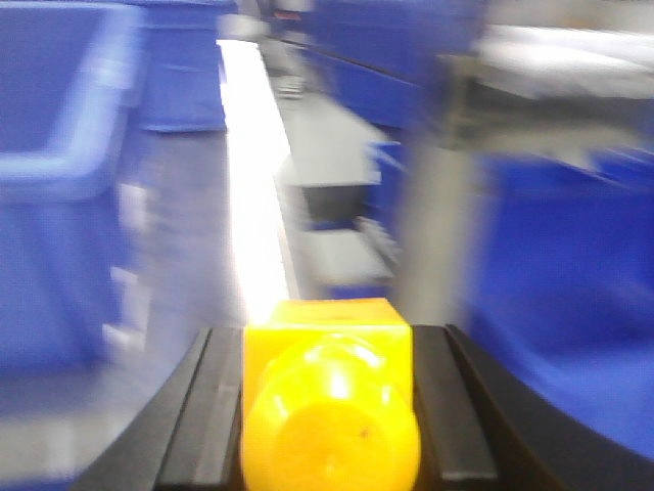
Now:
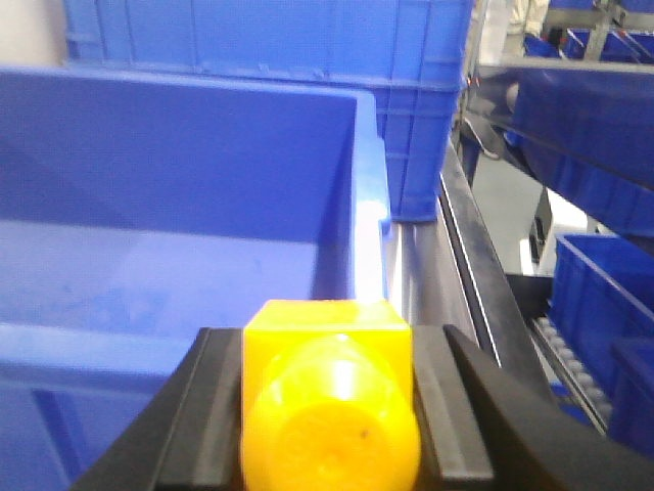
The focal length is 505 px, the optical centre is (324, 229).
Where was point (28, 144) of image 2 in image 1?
out of view
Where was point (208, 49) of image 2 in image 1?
out of view
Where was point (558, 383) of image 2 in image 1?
[379, 272]
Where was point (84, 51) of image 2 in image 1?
out of view
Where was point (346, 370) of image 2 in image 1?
moved
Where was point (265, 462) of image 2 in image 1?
moved
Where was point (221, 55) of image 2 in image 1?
out of view
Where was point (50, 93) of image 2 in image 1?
out of view
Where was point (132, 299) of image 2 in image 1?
out of view
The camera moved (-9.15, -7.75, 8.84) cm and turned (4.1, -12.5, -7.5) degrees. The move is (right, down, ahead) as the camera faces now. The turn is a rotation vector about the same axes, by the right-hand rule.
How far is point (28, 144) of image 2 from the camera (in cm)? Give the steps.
In image 1: out of view, so can't triangulate
Estimated depth ~ 51.5 cm
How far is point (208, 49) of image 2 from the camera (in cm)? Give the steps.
In image 1: out of view, so can't triangulate
Estimated depth ~ 51.7 cm
